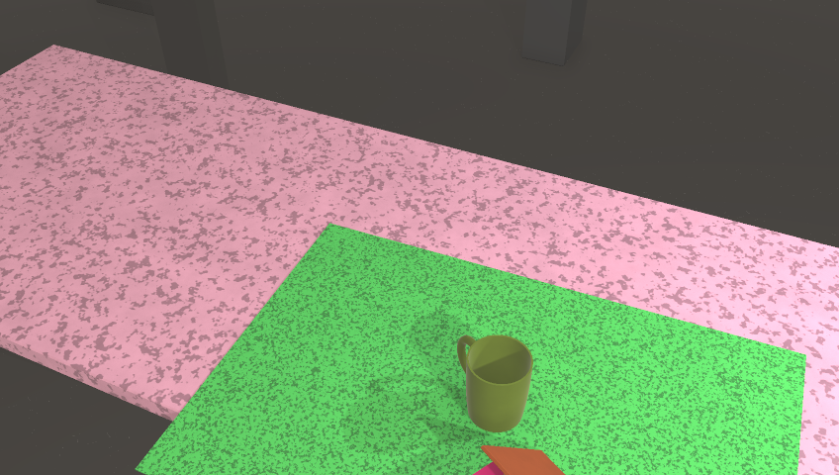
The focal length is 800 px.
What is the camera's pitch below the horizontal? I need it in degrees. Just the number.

41

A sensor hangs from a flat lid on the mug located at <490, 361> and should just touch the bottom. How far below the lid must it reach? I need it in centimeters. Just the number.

8.3

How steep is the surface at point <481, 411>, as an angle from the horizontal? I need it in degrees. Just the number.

87

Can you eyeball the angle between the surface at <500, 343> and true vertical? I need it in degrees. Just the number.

0

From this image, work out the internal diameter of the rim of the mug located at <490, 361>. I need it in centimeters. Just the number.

6.6

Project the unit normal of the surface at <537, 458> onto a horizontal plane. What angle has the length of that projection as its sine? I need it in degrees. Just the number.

43

